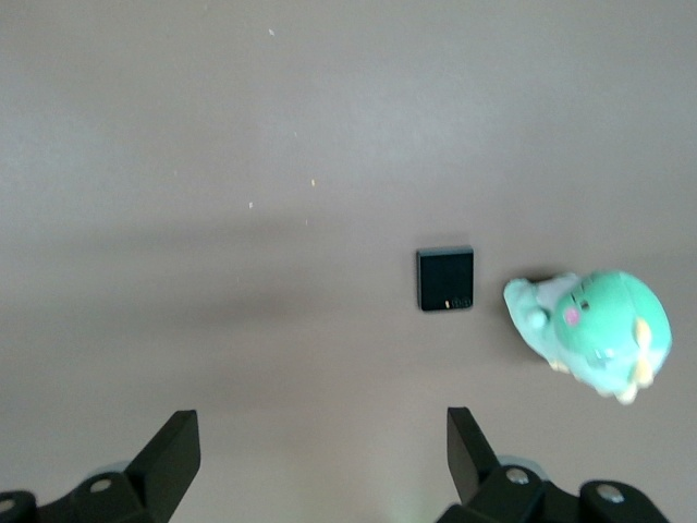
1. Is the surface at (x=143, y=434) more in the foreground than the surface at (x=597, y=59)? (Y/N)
N
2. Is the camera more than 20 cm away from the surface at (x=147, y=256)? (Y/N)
Y
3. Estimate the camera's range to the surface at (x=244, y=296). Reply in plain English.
The distance from the camera to the surface at (x=244, y=296) is 54.9 cm.
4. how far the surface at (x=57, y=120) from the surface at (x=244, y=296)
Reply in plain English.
The direct distance between the surface at (x=57, y=120) and the surface at (x=244, y=296) works out to 30.2 cm.
